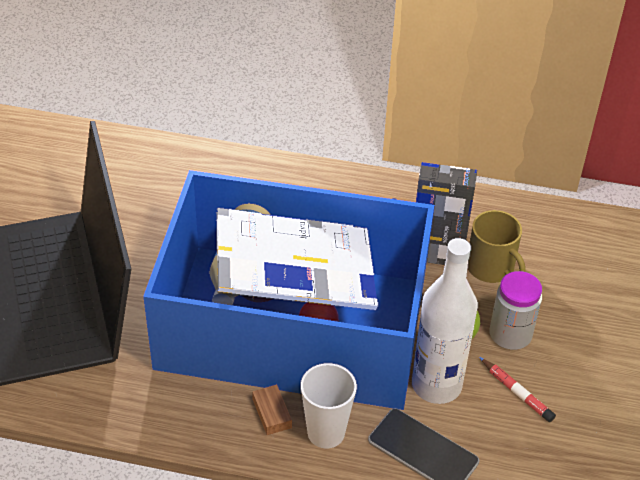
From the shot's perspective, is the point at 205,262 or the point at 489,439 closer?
the point at 489,439

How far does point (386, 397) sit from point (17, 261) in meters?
0.638

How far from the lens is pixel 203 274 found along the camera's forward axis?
1942 millimetres

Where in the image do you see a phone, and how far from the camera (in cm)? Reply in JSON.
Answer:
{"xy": [422, 448], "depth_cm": 172.2}

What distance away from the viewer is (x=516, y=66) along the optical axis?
10.324 ft

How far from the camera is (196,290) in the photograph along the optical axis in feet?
6.296

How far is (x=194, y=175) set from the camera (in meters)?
1.860

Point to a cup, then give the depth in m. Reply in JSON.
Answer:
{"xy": [327, 392], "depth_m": 1.724}

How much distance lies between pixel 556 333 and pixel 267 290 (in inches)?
18.93

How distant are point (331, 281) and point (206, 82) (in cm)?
206.2

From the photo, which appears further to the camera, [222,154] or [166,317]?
[222,154]

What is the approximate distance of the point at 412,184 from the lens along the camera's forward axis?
2.100 m

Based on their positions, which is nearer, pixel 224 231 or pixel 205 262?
pixel 224 231

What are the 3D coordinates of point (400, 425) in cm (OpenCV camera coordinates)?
(11.6, 26.8, 174.8)

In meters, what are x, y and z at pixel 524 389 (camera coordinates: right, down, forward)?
(0.302, 0.221, 1.789)

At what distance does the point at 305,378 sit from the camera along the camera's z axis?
5.492ft

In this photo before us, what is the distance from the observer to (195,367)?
5.874 ft

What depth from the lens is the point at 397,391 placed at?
174.6 centimetres

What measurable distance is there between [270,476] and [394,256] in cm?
41.9
